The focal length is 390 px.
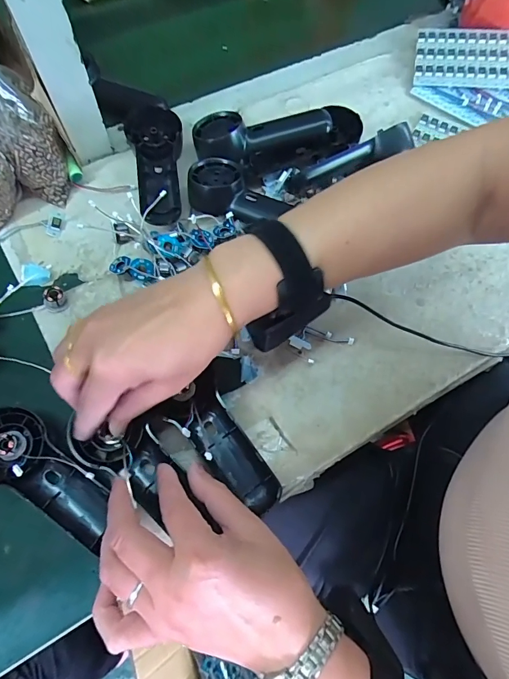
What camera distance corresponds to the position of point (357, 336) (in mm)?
385

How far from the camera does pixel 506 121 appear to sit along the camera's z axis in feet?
0.85

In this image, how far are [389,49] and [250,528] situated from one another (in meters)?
0.63

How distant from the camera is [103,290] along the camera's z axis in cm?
39.3

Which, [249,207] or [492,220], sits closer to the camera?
[492,220]

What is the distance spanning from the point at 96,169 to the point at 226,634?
0.45 m

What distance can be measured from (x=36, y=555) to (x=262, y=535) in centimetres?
18.9

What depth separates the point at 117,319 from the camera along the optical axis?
25.4 cm

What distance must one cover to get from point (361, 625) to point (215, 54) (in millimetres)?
664

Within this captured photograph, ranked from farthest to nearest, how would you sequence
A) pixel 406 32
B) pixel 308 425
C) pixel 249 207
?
1. pixel 406 32
2. pixel 249 207
3. pixel 308 425

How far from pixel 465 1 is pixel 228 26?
0.32 meters

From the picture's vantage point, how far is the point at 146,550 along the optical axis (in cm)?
24.4

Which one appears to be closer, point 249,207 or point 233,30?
point 249,207

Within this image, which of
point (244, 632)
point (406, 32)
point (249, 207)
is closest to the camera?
point (244, 632)

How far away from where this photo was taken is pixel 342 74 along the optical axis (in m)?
0.52

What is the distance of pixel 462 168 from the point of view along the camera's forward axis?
0.880ft

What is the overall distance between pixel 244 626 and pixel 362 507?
231 millimetres

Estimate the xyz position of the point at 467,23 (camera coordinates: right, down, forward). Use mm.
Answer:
(288, -428, 535)

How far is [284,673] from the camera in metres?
0.23

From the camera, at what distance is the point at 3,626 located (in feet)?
0.98

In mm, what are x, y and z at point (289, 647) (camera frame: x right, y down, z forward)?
(21, 183, 234)

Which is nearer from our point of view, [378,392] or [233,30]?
[378,392]

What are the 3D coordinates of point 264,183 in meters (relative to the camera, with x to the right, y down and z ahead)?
(0.011, -0.177, 0.448)
